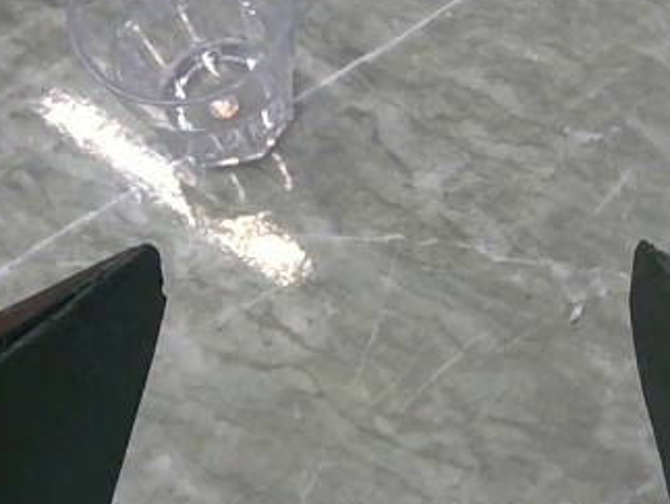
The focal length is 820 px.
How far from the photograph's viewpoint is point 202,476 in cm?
34.7

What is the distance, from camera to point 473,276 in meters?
0.360

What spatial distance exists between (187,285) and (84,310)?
9.71 inches

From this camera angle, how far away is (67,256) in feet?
1.225

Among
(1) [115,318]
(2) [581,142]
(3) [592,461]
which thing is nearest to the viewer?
(1) [115,318]

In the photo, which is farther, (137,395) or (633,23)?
(633,23)

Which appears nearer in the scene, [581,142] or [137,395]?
[137,395]

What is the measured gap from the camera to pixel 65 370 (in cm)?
11.6

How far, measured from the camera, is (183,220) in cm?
37.4

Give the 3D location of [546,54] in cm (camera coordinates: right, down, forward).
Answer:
(10.3, -9.6, 38.4)

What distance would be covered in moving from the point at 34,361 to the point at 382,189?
27.4 cm

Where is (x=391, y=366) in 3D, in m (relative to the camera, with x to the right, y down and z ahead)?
(0.024, 0.048, 0.353)

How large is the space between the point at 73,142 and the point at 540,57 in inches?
8.82

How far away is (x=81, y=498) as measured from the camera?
124mm

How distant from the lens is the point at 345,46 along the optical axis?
39.1 cm

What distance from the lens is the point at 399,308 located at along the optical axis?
35.9 centimetres

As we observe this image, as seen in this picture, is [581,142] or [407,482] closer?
[407,482]

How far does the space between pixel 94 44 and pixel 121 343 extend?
0.977 ft

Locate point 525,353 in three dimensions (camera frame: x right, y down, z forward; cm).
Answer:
(8.2, 4.3, 35.1)

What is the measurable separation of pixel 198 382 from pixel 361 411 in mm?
70

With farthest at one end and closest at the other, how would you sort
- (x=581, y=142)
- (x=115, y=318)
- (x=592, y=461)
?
1. (x=581, y=142)
2. (x=592, y=461)
3. (x=115, y=318)

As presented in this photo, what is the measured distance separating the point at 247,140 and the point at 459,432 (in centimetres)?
16.1

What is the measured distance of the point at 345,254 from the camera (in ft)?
1.201
